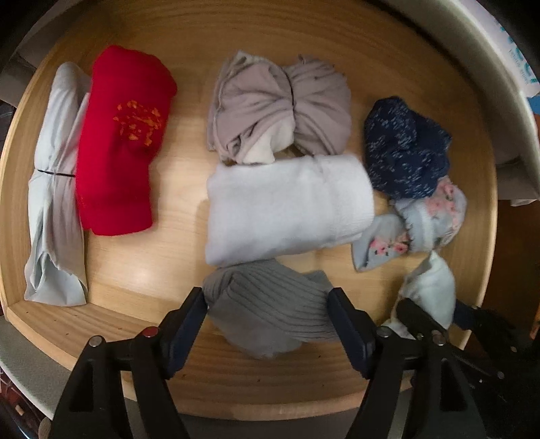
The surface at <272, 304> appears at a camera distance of 0.10 meters.
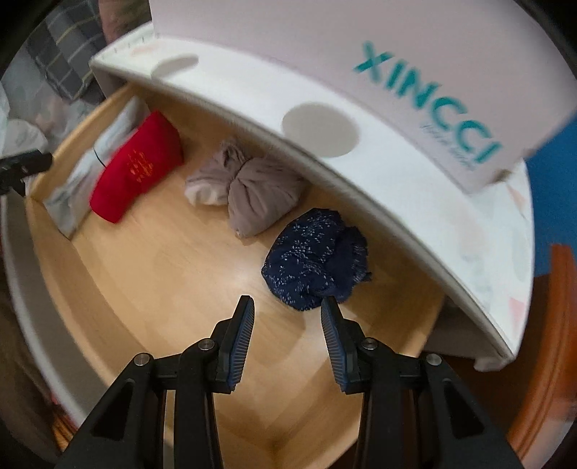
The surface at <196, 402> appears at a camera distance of 0.04 meters.
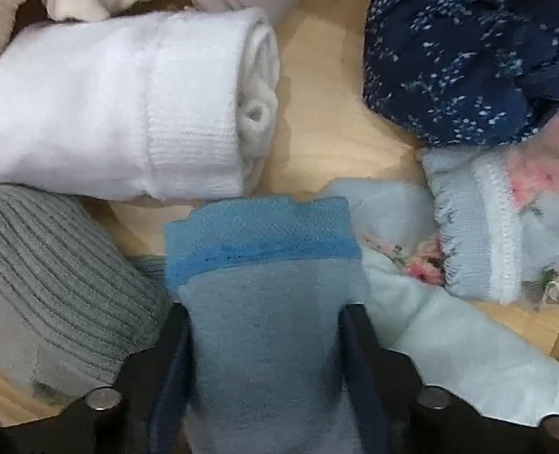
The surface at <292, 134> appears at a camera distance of 0.17 meters.
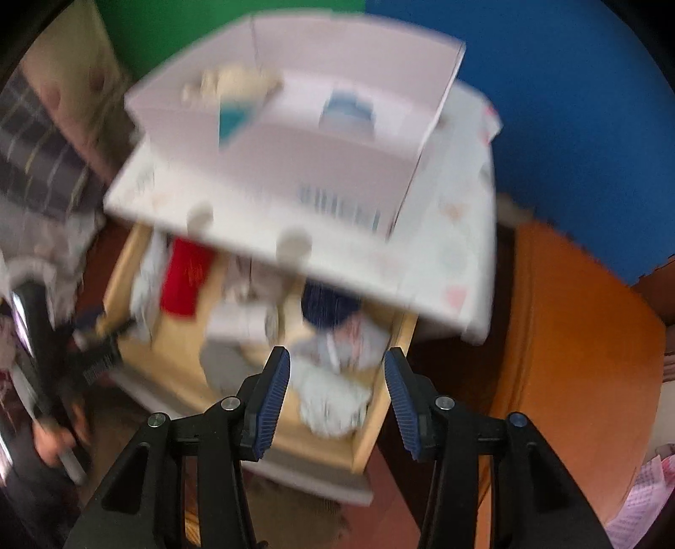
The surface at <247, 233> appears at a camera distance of 0.21 meters.
